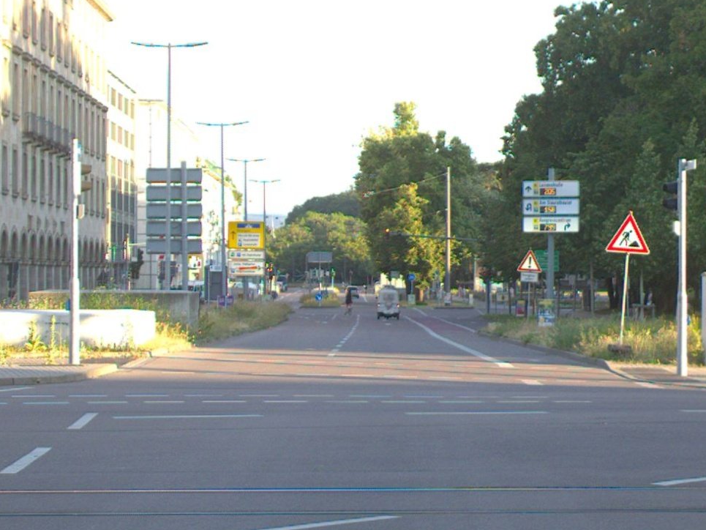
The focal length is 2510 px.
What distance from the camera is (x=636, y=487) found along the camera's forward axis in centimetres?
1646

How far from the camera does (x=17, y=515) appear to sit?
14.8m

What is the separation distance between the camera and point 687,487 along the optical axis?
16590 millimetres

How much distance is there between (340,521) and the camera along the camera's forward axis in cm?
1435

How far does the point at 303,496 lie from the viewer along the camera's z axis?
52.2 ft

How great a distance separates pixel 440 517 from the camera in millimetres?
14581

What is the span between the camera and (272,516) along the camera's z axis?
14793 millimetres

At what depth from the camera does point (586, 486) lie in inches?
660

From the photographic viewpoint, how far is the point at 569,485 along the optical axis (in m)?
16.8
